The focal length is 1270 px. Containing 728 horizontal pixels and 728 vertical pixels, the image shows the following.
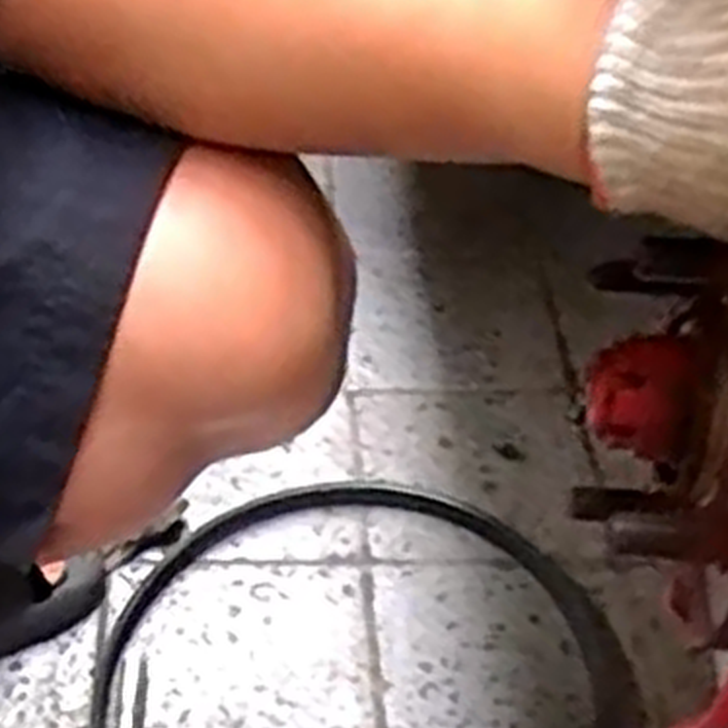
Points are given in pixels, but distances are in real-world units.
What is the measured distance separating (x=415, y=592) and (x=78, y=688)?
206 millimetres

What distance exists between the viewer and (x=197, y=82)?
0.362 meters

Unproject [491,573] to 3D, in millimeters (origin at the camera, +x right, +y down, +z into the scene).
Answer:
(76, 126, 764)

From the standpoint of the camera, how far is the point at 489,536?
78.6cm

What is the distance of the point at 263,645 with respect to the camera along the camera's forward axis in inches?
28.05

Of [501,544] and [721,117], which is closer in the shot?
[721,117]

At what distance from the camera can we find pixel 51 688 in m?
0.677

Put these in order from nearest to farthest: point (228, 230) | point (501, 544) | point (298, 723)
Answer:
point (228, 230) < point (298, 723) < point (501, 544)

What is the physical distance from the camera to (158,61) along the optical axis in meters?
0.363

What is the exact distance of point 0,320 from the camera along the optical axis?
37.5 cm

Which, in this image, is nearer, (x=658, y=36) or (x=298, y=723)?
(x=658, y=36)

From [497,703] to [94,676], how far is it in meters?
0.224

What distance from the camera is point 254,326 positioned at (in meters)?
0.387

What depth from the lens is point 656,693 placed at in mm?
705

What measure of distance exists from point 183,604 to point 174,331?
37.8cm

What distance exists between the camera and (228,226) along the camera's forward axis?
0.386m

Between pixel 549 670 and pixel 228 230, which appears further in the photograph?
pixel 549 670

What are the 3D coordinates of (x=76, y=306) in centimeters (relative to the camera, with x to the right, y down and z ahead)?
(-8.6, -1.7, 37.5)

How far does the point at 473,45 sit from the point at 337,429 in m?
0.542

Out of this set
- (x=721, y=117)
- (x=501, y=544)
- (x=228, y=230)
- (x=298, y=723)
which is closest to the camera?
(x=721, y=117)

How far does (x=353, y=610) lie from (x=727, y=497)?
436 millimetres

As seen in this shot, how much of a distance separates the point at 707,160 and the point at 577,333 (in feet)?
2.223

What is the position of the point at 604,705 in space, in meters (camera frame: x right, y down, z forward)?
(0.131, 0.187, 0.696)
